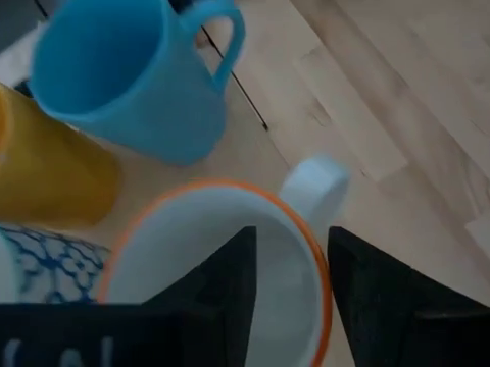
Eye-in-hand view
* **lateral correction for the blue-patterned white mug at <8, 263> (inches):** left: 4.7
* **lateral correction for the yellow-dotted orange-rimmed mug at <195, 218> (inches):** left: 1.5
* **the blue-patterned white mug at <8, 263> depth along approach from the gripper tips (inches):** 0.8
* **forward TCP travel left to the yellow-dotted orange-rimmed mug at <195, 218> (inches):** 0.8
* **the blue-patterned white mug at <8, 263> vertical displacement from TCP boresight, wrist camera (inches):** down: 0.9
